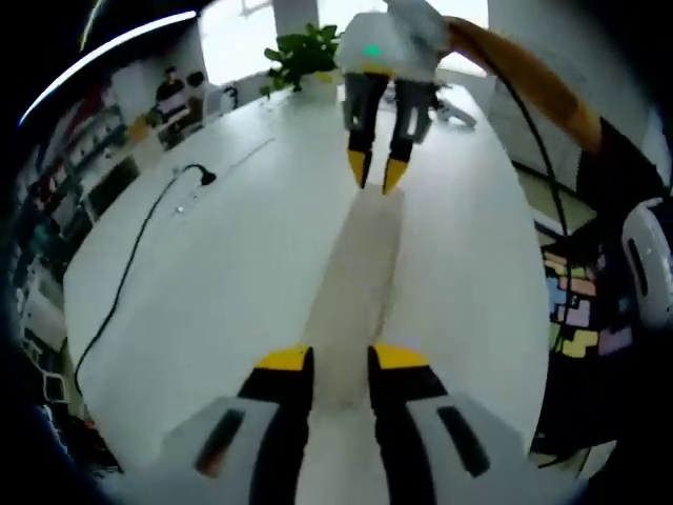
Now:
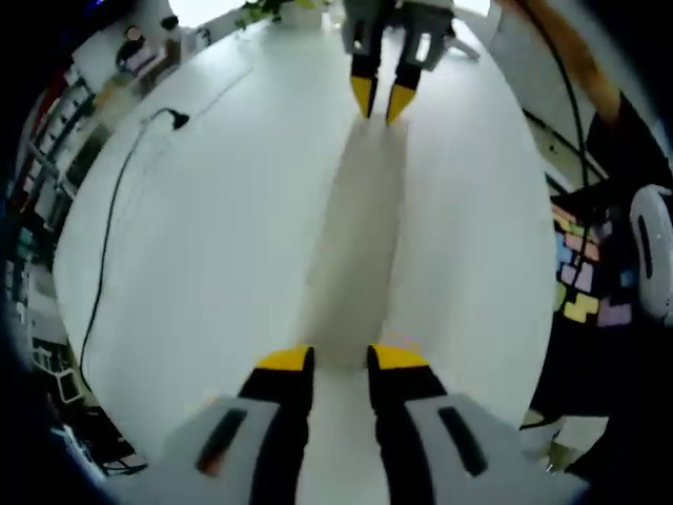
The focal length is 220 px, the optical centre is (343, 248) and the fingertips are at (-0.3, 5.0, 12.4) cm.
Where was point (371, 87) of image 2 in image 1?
[365, 161]
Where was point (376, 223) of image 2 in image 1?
[374, 278]
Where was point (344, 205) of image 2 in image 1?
[345, 263]
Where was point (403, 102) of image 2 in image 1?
[397, 174]
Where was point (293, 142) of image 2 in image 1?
[307, 207]
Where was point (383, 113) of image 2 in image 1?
[379, 184]
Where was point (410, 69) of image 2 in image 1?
[402, 143]
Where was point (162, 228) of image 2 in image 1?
[184, 269]
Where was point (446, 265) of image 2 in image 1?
[439, 312]
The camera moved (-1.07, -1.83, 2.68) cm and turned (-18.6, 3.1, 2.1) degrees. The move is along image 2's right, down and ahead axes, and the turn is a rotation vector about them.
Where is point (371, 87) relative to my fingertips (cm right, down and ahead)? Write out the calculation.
Match in image 1: (365, 161)
Lens distortion: too large to triangulate
Depth by eye ≈ 16.9 cm
Right of the camera ≈ 2.7 cm
Down from the camera ≈ -15.4 cm
From the fingertips = (right, down, depth) - fingertips = (2.7, -15.4, 16.9) - (-0.3, 5.0, 12.4) = (3.0, -20.4, 4.5) cm
Between the fingers? no
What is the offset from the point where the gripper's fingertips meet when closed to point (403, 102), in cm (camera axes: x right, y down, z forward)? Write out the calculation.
Match in image 1: (397, 174)
Lens distortion: too large to triangulate
Depth by eye ≈ 16.8 cm
Right of the camera ≈ 5.6 cm
Down from the camera ≈ -13.7 cm
From the fingertips = (right, down, depth) - fingertips = (5.6, -13.7, 16.8) - (-0.3, 5.0, 12.4) = (5.9, -18.7, 4.4) cm
Between the fingers? no
